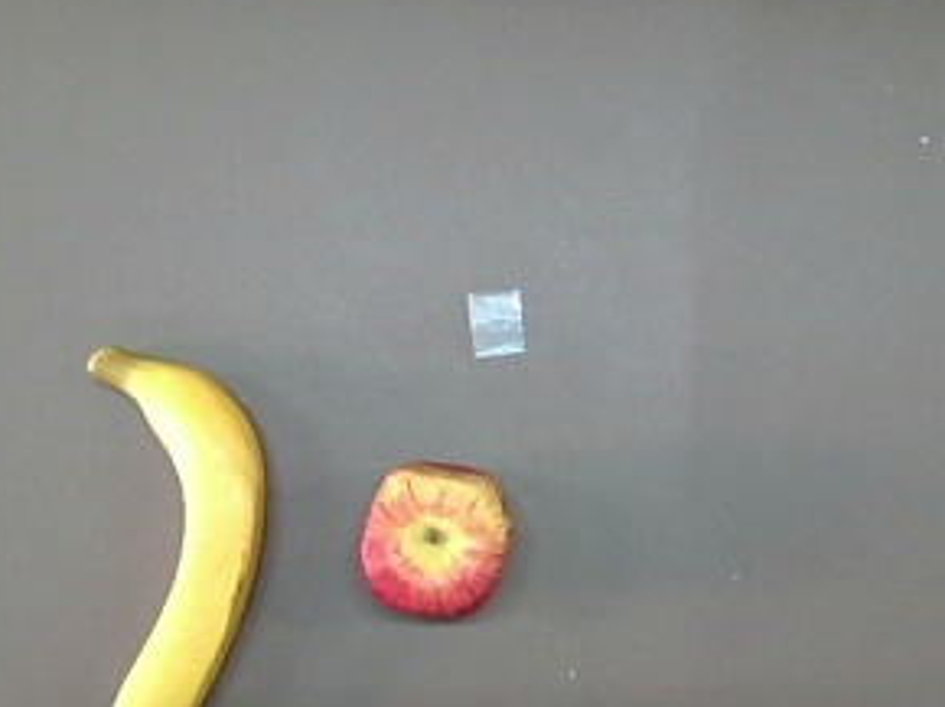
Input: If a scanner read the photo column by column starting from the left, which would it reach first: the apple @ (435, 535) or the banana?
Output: the banana
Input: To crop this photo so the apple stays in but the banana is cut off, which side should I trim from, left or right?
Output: left
